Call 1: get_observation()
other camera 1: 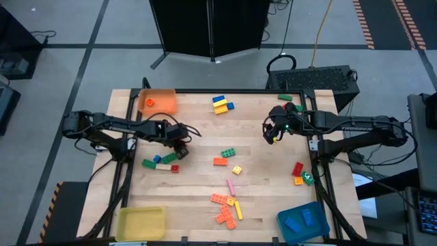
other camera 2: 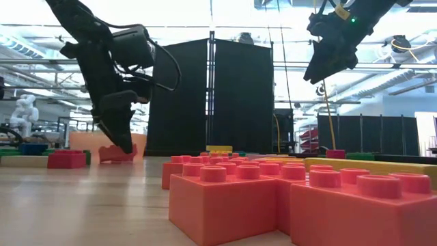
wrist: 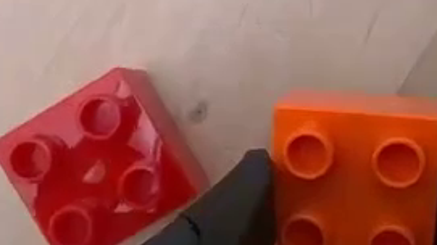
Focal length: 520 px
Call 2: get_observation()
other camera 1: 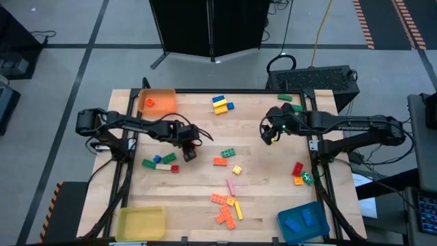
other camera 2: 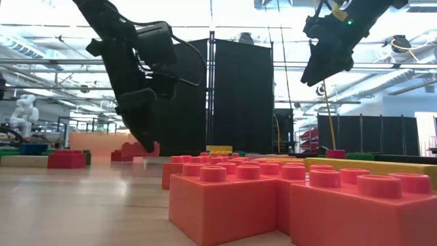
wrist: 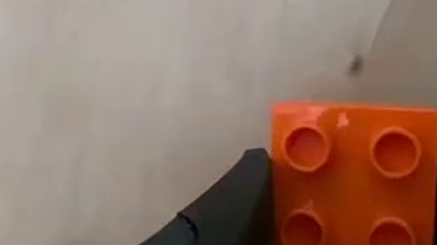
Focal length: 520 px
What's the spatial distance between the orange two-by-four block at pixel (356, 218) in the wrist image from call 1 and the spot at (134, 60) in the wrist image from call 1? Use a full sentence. Taking depth into account, the orange two-by-four block at pixel (356, 218) in the wrist image from call 1 and the spot at (134, 60) in the wrist image from call 1 are 66 mm apart.
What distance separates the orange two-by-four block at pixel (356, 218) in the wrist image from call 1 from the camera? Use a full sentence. The orange two-by-four block at pixel (356, 218) in the wrist image from call 1 has a depth from the camera of 95 mm.
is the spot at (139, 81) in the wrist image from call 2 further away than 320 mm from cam No.
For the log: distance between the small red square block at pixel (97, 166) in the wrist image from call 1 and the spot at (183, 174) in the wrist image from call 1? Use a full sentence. The direct distance between the small red square block at pixel (97, 166) in the wrist image from call 1 and the spot at (183, 174) in the wrist image from call 1 works out to 17 mm.
